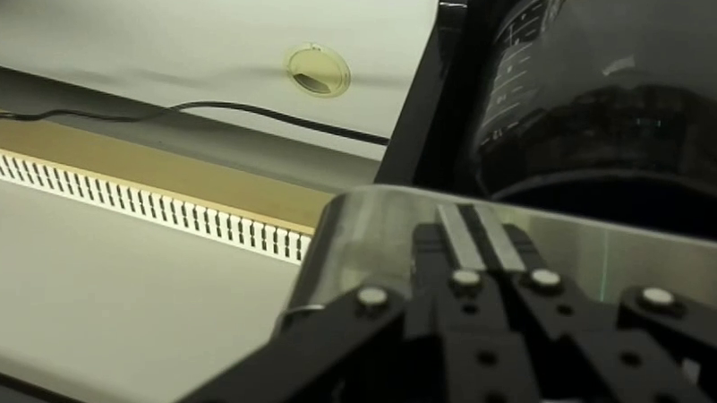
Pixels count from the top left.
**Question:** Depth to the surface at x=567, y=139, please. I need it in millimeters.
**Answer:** Roughly 248 millimeters from the viewpoint.

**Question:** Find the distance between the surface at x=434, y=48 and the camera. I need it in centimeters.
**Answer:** Looks like 35.4 centimeters.

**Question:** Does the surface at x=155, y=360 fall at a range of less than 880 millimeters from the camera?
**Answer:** Yes

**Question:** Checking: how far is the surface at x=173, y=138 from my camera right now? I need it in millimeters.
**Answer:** It's about 805 millimeters away.

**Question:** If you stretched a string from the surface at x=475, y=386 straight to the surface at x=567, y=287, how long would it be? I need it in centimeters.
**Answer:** Straight line: 4.4 centimeters.

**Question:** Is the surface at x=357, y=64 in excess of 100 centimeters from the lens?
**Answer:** No

